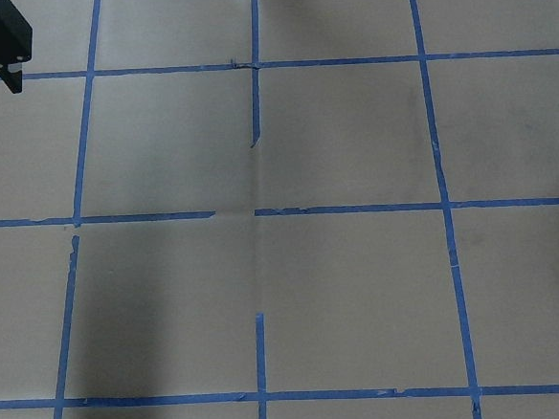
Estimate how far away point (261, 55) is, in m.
0.99
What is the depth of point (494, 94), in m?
0.94
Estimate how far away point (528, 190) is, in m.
0.87
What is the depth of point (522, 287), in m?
0.83
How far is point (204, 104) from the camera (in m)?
0.96
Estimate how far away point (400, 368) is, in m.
0.79
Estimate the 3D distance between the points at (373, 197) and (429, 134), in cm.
12.7
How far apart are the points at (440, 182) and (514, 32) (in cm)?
28.0
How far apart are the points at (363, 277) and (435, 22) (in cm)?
42.2
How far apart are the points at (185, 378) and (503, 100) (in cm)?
58.0
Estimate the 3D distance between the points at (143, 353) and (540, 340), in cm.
47.7
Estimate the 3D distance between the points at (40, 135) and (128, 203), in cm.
17.5
